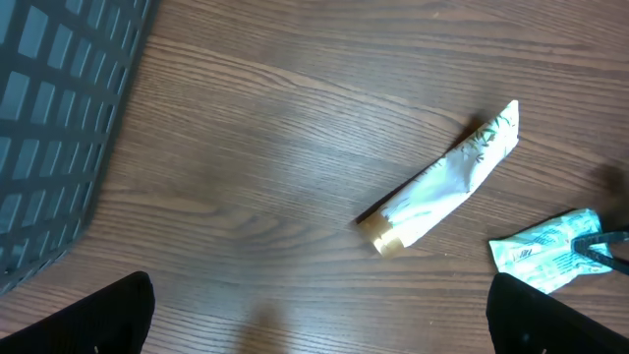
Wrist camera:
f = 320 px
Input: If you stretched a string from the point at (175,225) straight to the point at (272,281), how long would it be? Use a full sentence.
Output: The actual distance between the point at (175,225) and the point at (272,281) is close to 122 millimetres.
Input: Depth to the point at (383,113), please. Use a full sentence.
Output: Looking through the camera, the point at (383,113) is about 360 millimetres away.
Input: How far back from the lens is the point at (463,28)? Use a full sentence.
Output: By my estimate, the point at (463,28) is 365 millimetres from the camera.
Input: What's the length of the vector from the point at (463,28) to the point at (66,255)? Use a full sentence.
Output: Going straight from the point at (463,28) to the point at (66,255) covers 504 millimetres.
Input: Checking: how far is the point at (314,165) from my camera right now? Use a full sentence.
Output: Relative to the camera, the point at (314,165) sits at a depth of 355 millimetres.
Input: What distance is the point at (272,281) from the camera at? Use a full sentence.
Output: In this image, the depth of the point at (272,281) is roughly 356 millimetres.
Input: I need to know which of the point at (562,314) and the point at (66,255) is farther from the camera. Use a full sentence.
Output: For the point at (562,314) versus the point at (66,255), the deeper object is the point at (66,255).
